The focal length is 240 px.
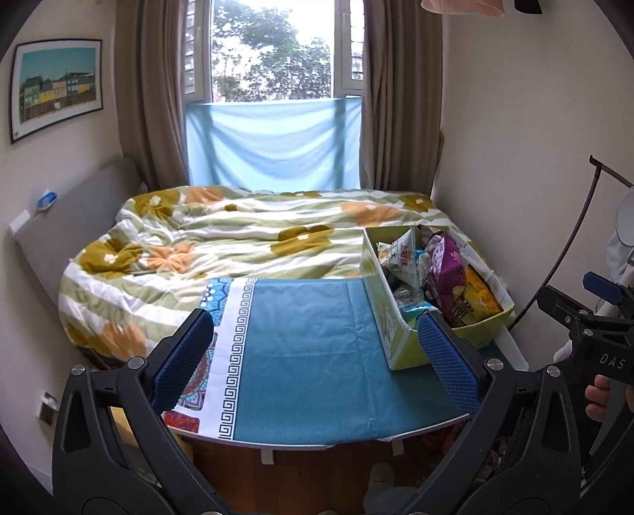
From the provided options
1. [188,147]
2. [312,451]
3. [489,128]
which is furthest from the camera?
[188,147]

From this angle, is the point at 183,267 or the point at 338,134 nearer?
the point at 183,267

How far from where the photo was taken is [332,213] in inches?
48.76

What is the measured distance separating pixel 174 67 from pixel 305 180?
121.8 centimetres

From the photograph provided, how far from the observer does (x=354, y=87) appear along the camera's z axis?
1393mm

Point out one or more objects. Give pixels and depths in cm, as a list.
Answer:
- flowered quilt (237, 242): 109.8 cm

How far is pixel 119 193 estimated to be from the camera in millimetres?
1090

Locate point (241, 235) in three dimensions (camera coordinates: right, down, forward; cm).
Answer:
(-35.6, -4.1, 112.1)

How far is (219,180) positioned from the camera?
1589 mm

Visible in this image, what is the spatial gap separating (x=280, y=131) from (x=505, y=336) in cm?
159.2

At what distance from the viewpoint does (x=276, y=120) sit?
145.1 cm

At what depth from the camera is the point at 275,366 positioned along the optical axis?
418mm

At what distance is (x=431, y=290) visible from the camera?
1.412 feet

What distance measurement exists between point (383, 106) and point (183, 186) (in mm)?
1320

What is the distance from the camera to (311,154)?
1591mm

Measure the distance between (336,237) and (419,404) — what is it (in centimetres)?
82.8

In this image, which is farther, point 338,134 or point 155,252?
point 338,134

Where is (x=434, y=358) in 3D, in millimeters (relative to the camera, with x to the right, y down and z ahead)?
(58, 56, 100)
